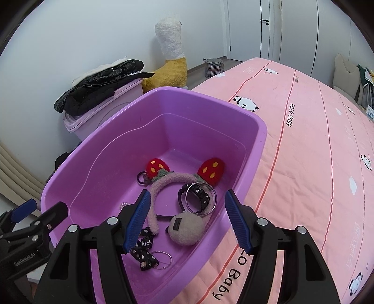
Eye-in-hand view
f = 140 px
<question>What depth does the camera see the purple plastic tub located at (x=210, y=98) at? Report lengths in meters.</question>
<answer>0.253</answer>
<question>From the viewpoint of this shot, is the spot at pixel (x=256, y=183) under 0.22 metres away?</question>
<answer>No</answer>
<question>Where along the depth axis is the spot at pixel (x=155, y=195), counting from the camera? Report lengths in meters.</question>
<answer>0.319</answer>
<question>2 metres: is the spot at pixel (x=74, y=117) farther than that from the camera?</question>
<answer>No</answer>
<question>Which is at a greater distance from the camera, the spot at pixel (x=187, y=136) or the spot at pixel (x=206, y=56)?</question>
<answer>spot at pixel (x=206, y=56)</answer>
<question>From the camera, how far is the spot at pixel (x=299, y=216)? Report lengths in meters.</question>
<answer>0.264</answer>
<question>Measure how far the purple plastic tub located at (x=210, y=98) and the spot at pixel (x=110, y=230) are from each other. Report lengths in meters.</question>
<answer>0.259</answer>
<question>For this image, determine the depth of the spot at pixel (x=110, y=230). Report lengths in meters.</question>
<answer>0.066</answer>
